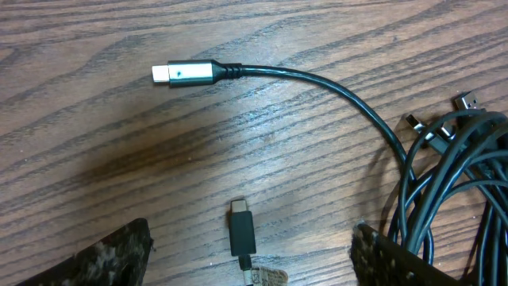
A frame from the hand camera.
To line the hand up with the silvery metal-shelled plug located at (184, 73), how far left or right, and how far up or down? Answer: To point right at the silvery metal-shelled plug located at (184, 73), I need to shift 1.3 in left and 1.9 in up.
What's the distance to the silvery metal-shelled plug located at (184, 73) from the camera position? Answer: The silvery metal-shelled plug located at (184, 73) lies at roughly 4.8 in from the camera.
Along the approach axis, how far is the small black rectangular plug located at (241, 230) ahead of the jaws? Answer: Looking down the gripper's axis, the fingertips are behind the small black rectangular plug located at (241, 230) by 1.1 in.
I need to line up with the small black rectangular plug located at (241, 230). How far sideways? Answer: I need to move sideways to line up with the small black rectangular plug located at (241, 230), and the move is 0.2 in left.
